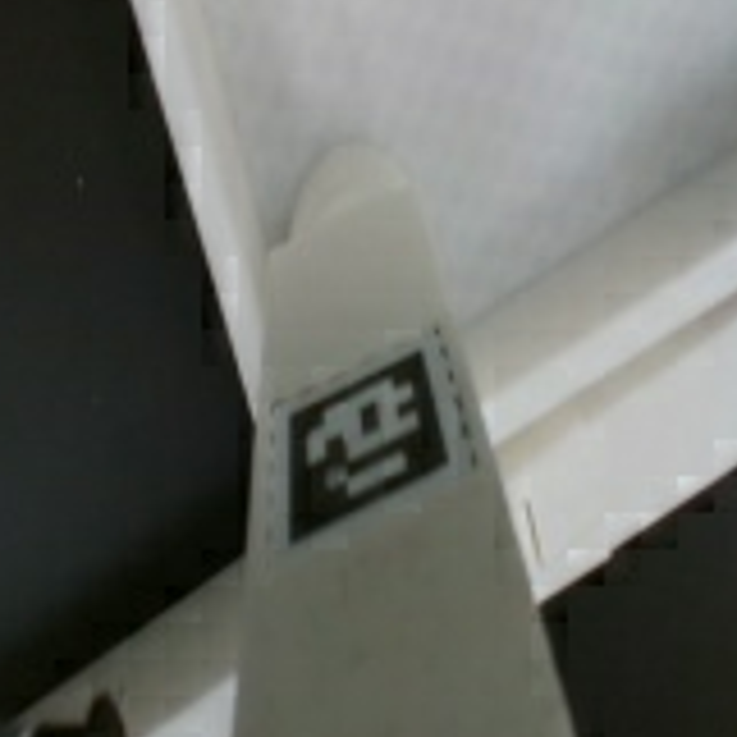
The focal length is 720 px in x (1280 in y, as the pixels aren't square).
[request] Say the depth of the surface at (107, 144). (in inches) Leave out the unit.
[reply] 6.5
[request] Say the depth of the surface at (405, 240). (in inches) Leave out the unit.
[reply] 5.2
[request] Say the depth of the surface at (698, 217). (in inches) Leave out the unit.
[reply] 6.4
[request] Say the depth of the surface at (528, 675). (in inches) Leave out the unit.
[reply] 2.7
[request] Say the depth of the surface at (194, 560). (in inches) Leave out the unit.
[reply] 7.5
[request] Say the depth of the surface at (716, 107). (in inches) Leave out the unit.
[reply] 6.6
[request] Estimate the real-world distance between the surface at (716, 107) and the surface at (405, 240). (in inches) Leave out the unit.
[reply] 3.4
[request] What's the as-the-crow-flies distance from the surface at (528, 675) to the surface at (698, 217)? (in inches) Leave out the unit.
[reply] 4.6
